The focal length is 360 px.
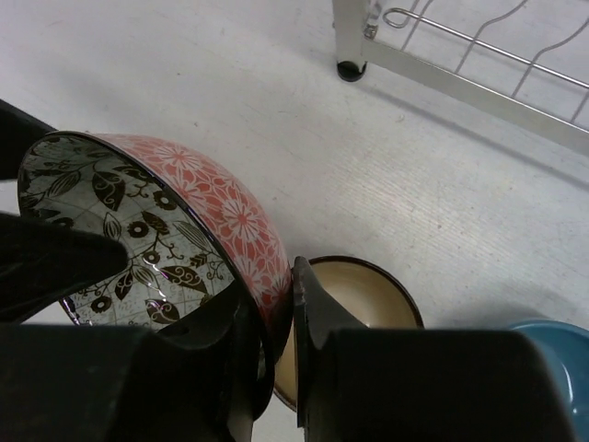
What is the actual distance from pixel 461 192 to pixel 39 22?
409mm

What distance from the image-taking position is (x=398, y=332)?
0.113 feet

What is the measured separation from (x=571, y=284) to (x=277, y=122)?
258 millimetres

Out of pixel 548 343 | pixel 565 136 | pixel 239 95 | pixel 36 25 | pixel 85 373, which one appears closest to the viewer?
pixel 85 373

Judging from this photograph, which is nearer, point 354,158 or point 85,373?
point 85,373

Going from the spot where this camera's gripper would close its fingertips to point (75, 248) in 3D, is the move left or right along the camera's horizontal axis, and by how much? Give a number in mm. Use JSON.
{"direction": "left", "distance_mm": 67}

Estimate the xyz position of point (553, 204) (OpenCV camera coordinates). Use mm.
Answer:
(193, -16, 265)

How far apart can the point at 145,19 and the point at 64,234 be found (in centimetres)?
28.0

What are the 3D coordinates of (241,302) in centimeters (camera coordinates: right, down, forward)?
(-1.4, 2.0, 9.5)

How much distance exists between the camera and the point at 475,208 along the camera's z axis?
0.275m

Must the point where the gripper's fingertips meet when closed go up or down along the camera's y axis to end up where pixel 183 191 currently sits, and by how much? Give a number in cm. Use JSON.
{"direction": "up", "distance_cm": 2.6}

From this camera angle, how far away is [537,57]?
26.4 cm

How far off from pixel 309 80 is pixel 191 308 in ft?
0.685

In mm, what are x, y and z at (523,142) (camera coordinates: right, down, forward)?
(171, -63, 268)

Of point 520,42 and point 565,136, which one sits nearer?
point 565,136

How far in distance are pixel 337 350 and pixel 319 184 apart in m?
0.265

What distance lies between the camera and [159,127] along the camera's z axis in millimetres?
317

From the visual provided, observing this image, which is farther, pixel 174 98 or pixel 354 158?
pixel 174 98

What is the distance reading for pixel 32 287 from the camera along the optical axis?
0.117 m

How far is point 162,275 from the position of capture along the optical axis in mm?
175

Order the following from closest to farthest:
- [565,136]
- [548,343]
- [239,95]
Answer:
[565,136] → [548,343] → [239,95]

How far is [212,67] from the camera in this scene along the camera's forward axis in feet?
1.011

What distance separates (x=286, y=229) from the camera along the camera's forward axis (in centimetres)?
30.0

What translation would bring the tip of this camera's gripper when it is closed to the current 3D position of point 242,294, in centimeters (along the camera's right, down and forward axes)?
(-0.8, 0.2, -5.0)

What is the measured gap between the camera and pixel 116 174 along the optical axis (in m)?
0.145

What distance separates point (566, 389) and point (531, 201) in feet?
0.458

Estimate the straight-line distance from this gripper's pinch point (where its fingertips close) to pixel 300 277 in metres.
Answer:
0.034
